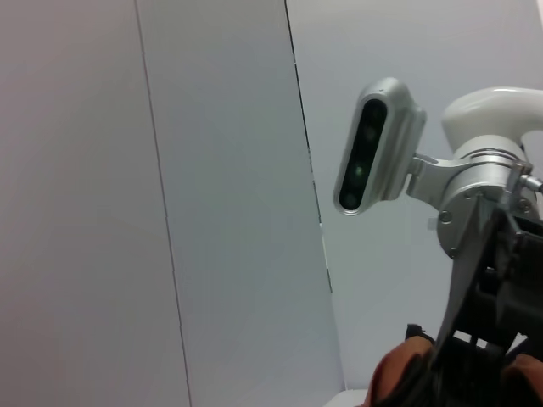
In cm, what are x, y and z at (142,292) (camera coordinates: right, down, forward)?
(-13.1, 9.3, 55.3)

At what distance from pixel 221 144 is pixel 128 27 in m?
0.195

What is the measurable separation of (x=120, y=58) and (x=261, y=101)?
29.8 centimetres

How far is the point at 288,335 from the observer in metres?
0.793

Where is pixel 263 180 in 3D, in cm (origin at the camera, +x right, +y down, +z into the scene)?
(-0.4, -4.0, 80.3)

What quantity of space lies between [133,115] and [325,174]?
0.443m

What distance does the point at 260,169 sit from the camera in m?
0.800

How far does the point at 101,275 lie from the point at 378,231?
530mm

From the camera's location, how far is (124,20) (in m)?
0.596

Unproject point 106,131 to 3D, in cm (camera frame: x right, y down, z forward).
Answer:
(-16.7, -7.9, 54.6)

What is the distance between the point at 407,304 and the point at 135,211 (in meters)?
0.521

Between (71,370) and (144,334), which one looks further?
(144,334)

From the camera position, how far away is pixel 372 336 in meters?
0.908

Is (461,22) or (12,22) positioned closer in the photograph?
(12,22)

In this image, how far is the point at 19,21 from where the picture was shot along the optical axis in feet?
1.567

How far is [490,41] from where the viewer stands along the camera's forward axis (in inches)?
31.69

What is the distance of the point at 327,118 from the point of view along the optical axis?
3.068 feet

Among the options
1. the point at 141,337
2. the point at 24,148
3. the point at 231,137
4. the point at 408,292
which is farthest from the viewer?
the point at 408,292

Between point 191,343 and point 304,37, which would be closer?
point 191,343

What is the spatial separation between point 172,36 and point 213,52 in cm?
8.5

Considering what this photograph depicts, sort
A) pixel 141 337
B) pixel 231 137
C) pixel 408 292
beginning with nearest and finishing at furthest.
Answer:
1. pixel 141 337
2. pixel 231 137
3. pixel 408 292

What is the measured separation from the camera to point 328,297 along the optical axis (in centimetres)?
93.4

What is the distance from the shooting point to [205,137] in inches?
27.27
